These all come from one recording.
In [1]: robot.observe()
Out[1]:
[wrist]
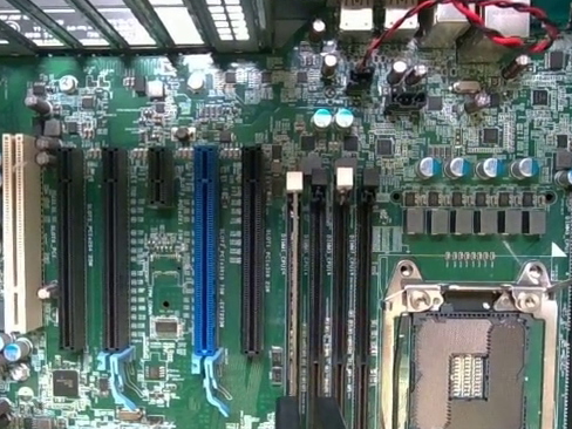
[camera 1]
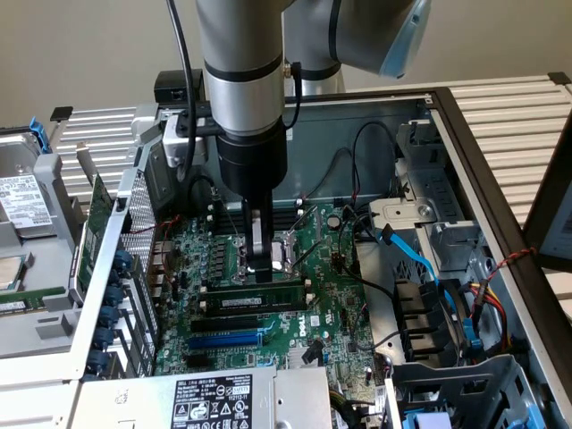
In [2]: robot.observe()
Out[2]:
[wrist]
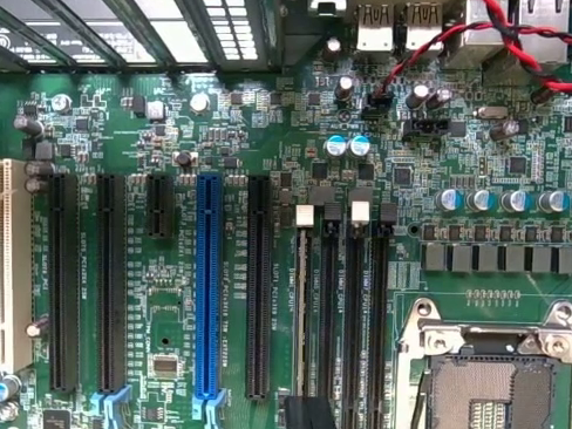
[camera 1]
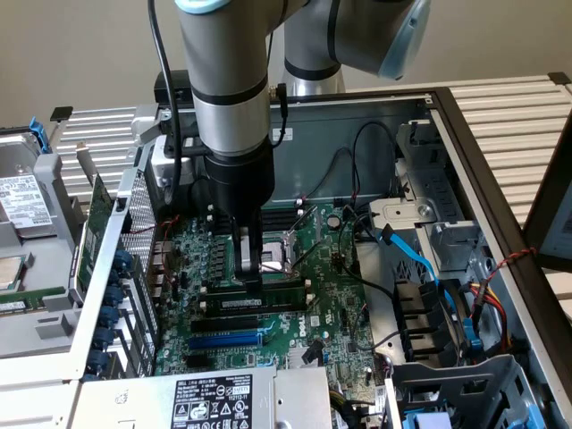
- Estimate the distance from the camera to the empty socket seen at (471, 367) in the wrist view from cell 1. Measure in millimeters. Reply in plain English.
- Roughly 203 mm from the viewpoint.
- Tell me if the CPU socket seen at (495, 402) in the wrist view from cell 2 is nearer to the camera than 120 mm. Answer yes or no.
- no
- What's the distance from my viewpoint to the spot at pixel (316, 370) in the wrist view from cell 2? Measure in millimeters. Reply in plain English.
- 188 mm or so.
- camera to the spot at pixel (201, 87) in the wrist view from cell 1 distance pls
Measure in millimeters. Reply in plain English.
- Roughly 207 mm.
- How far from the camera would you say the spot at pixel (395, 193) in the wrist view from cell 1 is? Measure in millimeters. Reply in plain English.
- I'd say 206 mm.
